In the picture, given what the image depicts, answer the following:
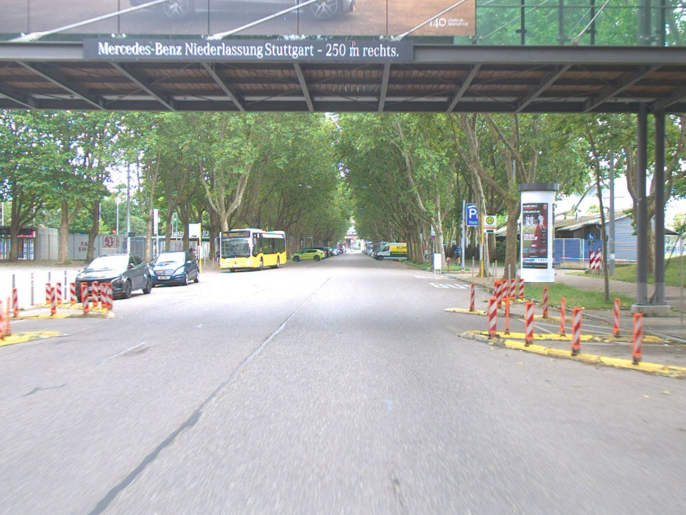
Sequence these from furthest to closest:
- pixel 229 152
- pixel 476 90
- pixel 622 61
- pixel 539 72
pixel 229 152 → pixel 476 90 → pixel 539 72 → pixel 622 61

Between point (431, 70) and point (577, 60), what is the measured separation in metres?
2.90

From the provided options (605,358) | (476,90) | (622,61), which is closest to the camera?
(605,358)

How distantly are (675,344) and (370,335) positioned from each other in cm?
537

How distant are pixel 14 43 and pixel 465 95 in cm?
955

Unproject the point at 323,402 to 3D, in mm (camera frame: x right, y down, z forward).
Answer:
(-191, 1401, 7760)

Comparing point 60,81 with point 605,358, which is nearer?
point 605,358

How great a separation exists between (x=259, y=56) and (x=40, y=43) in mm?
4046

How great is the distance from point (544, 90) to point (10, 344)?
451 inches

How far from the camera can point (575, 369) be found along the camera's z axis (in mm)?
10158

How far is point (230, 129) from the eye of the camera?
65.4 meters

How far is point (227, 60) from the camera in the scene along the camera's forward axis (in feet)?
45.4

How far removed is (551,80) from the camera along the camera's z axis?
1541cm

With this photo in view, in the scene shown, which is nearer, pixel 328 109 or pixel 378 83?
pixel 378 83

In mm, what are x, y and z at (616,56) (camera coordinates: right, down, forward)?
(5061, -3542, 13867)

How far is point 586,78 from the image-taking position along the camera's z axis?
16.1 metres

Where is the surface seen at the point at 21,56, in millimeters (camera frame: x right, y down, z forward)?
(-5869, -3494, 14053)

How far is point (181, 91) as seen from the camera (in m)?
17.7

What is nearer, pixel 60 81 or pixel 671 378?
pixel 671 378

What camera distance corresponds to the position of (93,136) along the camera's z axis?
62.8 meters

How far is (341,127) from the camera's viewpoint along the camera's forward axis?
2894 inches

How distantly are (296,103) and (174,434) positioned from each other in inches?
531

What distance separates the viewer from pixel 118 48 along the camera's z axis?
45.6ft
